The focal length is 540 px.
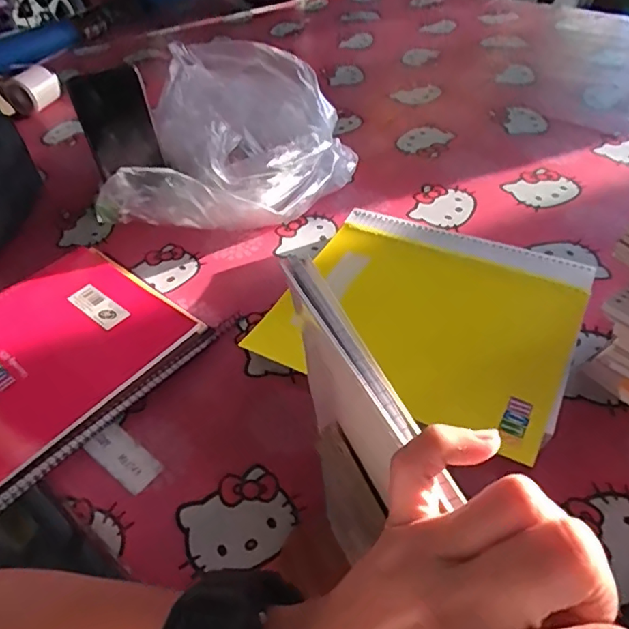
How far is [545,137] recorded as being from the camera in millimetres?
743

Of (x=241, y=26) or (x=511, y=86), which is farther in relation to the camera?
(x=241, y=26)

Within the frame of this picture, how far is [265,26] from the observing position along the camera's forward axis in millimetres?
1237

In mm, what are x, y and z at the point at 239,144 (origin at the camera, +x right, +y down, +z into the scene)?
(-96, -216, 693)

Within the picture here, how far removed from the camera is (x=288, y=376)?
1.603 ft

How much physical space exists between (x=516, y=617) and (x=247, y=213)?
521mm

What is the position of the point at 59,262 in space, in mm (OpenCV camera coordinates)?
(-272, -55, 582)

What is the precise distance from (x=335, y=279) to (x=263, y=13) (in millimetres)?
948

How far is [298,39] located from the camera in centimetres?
111.7

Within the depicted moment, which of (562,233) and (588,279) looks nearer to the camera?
(588,279)

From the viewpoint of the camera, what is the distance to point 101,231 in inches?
25.36

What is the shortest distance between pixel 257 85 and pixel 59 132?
13.83 inches

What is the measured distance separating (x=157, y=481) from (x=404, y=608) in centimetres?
30.7

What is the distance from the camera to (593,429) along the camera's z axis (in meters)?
0.422

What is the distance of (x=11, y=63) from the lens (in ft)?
3.530

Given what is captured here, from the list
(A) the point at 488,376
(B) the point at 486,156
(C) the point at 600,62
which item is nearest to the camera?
(A) the point at 488,376

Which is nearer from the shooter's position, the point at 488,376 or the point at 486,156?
the point at 488,376

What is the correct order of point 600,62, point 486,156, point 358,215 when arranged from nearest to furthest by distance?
point 358,215 < point 486,156 < point 600,62

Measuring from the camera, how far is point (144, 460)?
43.5 centimetres

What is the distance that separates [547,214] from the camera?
0.623m

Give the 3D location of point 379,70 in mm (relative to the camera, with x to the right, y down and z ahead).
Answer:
(112, -418, 934)

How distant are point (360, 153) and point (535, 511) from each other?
64.0 centimetres

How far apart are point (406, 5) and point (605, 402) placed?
1041 millimetres
